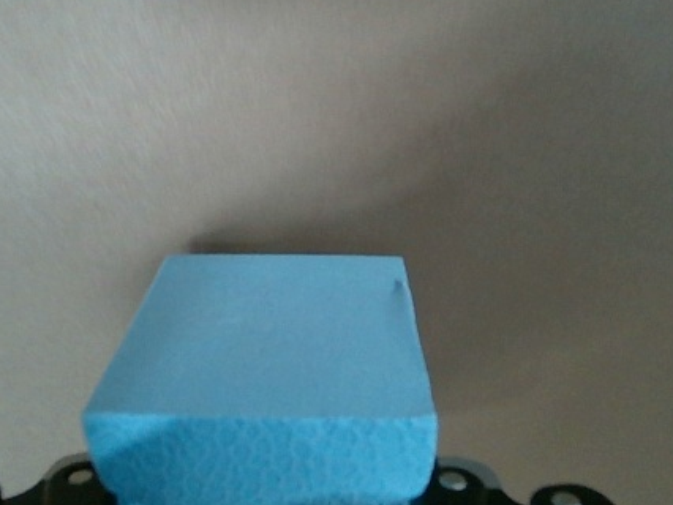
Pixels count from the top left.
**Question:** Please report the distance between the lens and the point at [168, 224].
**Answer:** About 16.1 cm.

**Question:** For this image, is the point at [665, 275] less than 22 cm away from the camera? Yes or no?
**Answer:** Yes.

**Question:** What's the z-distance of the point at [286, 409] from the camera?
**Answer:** About 10.7 cm.

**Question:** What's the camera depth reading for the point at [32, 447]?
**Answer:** About 18.9 cm.

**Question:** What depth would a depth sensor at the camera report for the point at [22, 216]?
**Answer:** About 16.0 cm.

